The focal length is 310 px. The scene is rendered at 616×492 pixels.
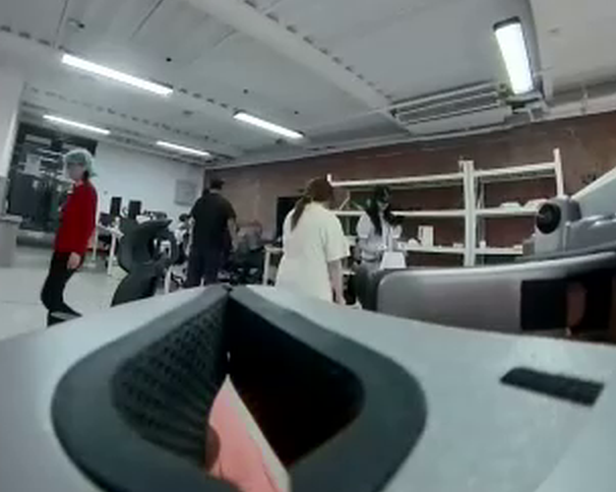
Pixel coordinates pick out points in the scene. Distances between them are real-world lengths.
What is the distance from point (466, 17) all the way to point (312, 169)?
3.574 m

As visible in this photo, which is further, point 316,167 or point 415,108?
point 316,167

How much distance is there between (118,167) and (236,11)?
3380 mm

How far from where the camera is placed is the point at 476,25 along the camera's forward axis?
218.6 centimetres

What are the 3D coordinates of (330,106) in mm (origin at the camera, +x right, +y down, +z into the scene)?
(393, -1963, 4175)

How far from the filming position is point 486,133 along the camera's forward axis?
3876 mm

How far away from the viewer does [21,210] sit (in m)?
3.454

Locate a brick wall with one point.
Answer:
(576, 177)

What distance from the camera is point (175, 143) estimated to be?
4.442 m

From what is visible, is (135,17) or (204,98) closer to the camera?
(135,17)

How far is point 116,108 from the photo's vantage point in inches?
155.40

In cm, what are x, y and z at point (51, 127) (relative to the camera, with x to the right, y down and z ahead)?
(-392.4, -160.5, 340.6)

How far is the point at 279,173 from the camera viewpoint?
566.0cm

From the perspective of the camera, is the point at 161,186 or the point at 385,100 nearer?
the point at 385,100

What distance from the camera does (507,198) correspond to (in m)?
3.757

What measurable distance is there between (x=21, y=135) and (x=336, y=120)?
16.159 feet

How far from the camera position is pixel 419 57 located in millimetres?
2784

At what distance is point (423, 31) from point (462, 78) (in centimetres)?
117.1
